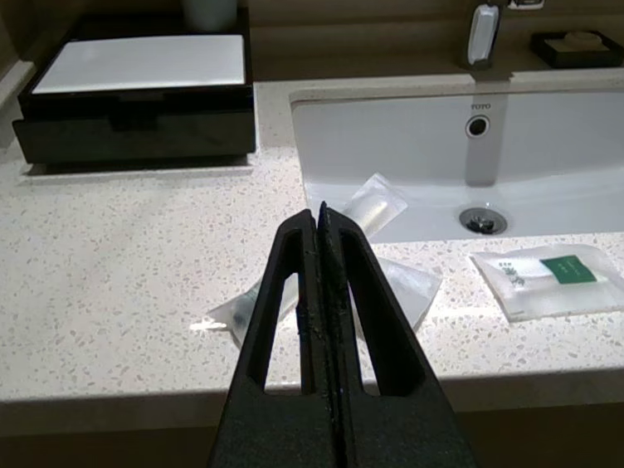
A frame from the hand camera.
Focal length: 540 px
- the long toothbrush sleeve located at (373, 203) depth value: 44.7cm.
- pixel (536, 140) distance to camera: 71.6cm.
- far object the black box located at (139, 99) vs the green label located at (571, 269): The black box.
